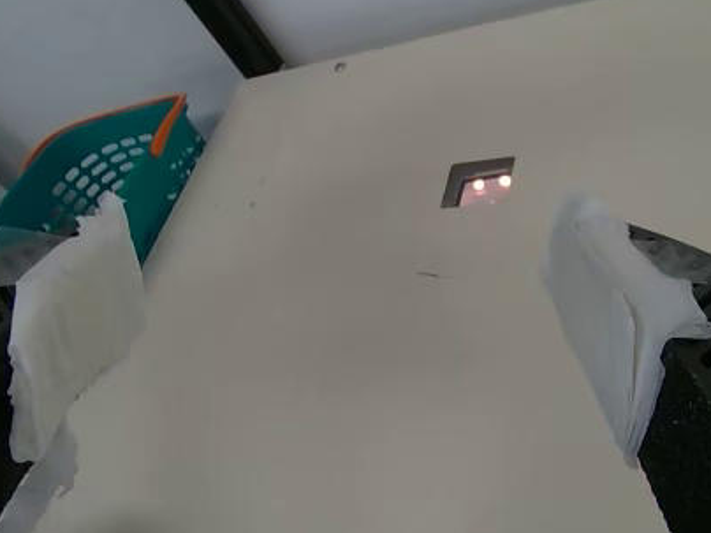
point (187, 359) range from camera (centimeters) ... 66.1
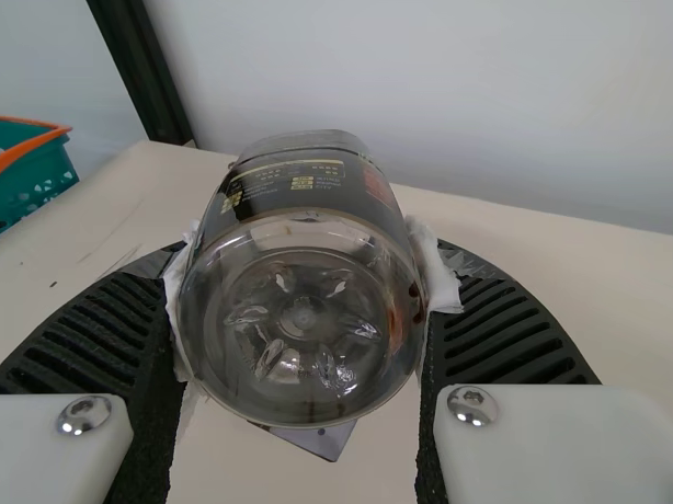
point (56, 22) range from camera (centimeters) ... 56.6
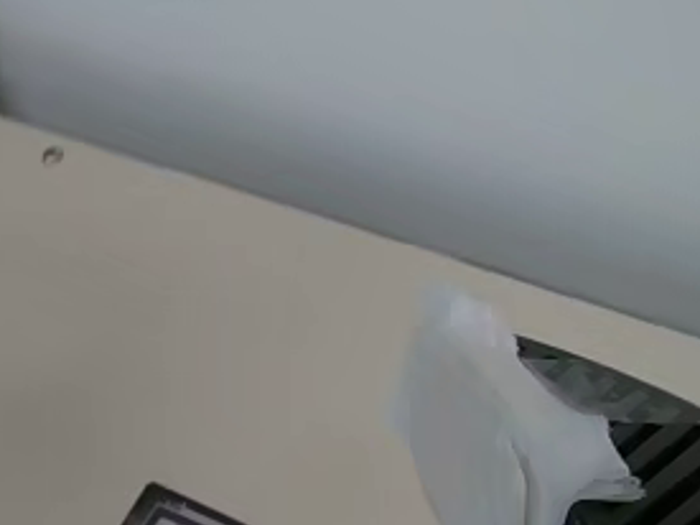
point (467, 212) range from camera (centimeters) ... 61.5
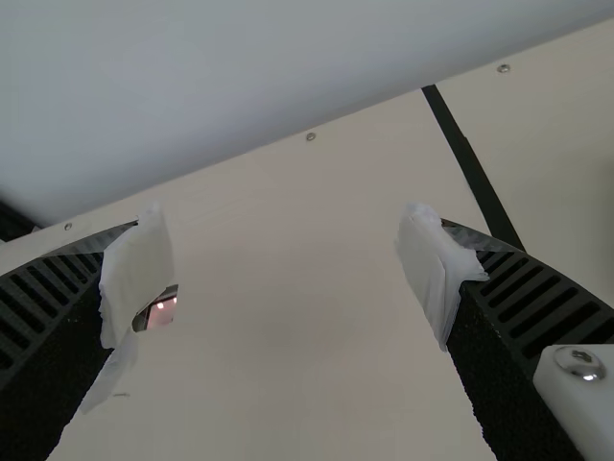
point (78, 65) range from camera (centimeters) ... 48.7
